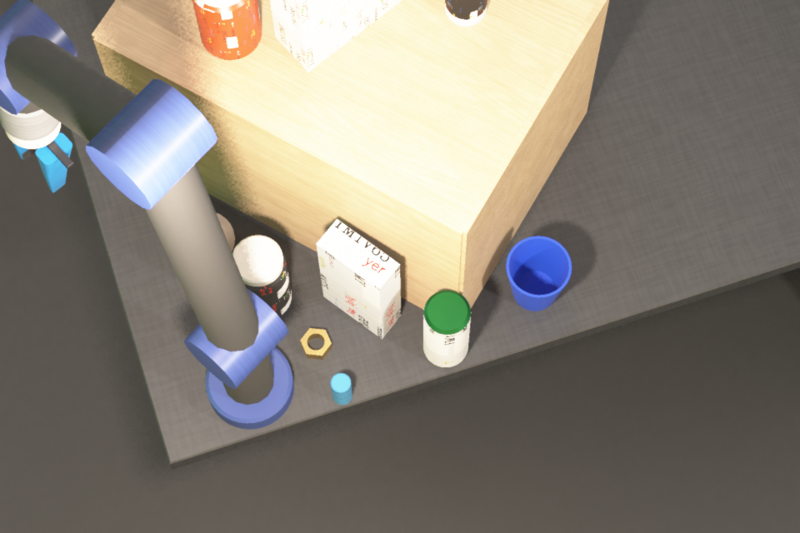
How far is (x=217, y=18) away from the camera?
1.970 meters

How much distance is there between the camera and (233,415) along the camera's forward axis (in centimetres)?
221.5

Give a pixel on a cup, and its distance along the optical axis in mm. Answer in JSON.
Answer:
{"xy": [537, 271], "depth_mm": 2305}

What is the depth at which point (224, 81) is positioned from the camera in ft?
6.751

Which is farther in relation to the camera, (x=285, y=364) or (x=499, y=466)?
(x=499, y=466)

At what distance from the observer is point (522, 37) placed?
207.2 centimetres

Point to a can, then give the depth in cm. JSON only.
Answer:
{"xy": [446, 328], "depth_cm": 214.5}

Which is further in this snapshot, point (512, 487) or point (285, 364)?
point (512, 487)

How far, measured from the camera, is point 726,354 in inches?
123.21

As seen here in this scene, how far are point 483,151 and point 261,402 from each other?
0.420 metres

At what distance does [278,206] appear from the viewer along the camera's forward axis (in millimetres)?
2245

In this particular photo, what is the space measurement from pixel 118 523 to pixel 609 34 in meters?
1.175

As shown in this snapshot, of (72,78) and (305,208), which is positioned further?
(305,208)

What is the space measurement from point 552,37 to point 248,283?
0.440 metres

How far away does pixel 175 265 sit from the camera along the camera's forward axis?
184.4cm

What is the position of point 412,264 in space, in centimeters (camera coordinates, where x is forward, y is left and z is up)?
(216.7, -1.5, 0.2)

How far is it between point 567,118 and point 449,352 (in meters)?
0.308

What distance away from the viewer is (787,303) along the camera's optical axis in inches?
124.35

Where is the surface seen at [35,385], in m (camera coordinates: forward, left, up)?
(3.121, 0.592, -0.193)
